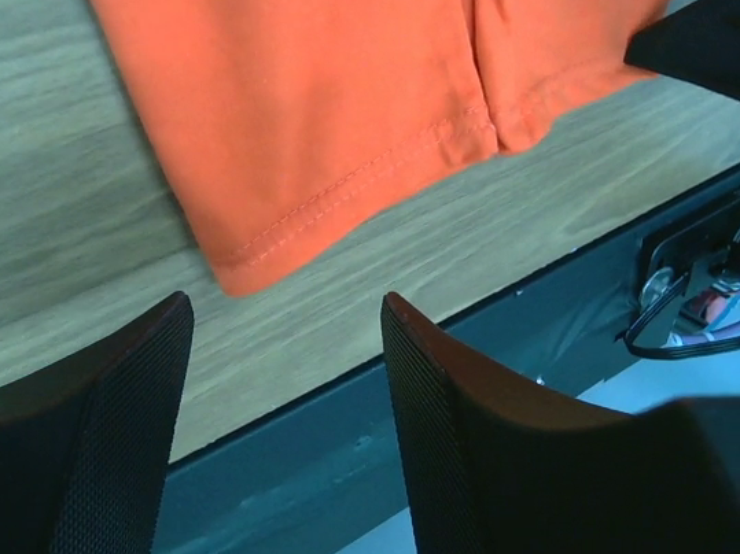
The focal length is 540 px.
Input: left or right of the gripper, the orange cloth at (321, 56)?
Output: right
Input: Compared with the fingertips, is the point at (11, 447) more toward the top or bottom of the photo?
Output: bottom
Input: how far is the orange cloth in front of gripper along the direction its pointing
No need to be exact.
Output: 3 in
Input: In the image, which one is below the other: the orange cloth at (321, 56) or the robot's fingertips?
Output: the robot's fingertips
